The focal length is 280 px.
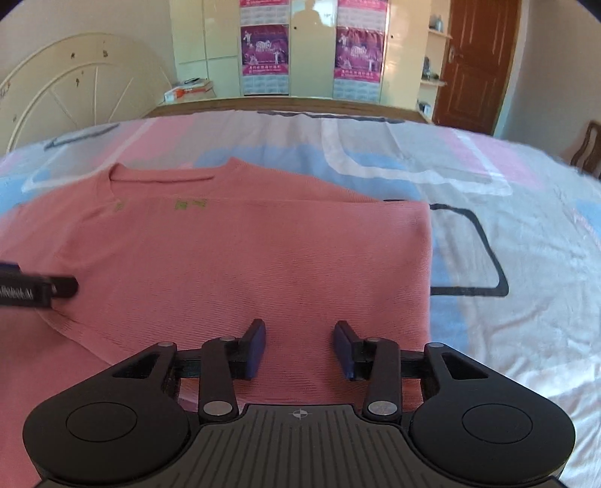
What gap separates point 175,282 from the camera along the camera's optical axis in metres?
0.18

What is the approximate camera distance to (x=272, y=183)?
0.26 metres

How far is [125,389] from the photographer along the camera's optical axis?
55 millimetres

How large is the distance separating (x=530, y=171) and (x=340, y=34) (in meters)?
2.08

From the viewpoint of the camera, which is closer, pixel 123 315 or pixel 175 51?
pixel 123 315

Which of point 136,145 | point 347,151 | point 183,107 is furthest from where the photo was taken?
point 183,107

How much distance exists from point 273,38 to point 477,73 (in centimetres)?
208.5

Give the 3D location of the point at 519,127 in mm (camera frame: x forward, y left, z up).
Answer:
(2041, -2320, 1403)

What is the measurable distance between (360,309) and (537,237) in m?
0.23

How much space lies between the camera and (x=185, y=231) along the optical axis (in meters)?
0.21

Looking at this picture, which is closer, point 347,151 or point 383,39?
point 347,151

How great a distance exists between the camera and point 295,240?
0.669ft

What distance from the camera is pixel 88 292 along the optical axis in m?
0.17

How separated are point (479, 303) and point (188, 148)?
1.211 feet

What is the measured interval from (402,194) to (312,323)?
0.549ft

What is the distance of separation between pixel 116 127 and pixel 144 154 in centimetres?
22.4

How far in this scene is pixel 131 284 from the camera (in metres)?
0.17

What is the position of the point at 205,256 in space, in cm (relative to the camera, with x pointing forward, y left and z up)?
(19.4, 6.9, 0.2)

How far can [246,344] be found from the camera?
0.10m

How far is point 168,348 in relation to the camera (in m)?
0.09

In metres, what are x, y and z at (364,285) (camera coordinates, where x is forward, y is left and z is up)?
(0.177, -0.041, -0.017)

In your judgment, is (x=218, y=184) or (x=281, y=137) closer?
(x=218, y=184)

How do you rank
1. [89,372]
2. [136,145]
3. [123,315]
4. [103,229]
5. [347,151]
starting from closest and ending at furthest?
1. [89,372]
2. [123,315]
3. [103,229]
4. [347,151]
5. [136,145]
